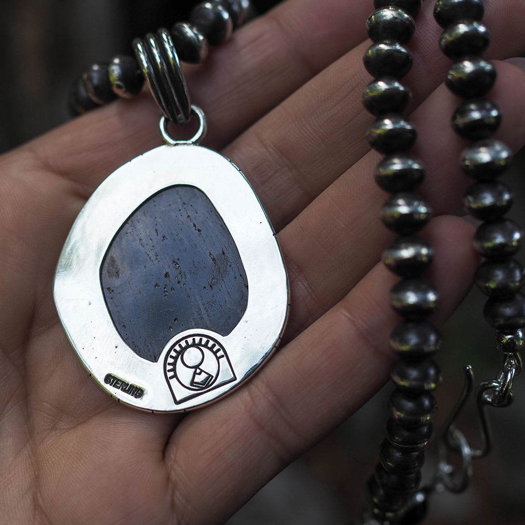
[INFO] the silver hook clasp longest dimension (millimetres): 30
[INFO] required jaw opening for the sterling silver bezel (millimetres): 46
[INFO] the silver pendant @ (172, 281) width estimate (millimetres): 46
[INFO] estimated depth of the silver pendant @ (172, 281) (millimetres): 148
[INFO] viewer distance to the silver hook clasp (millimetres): 160
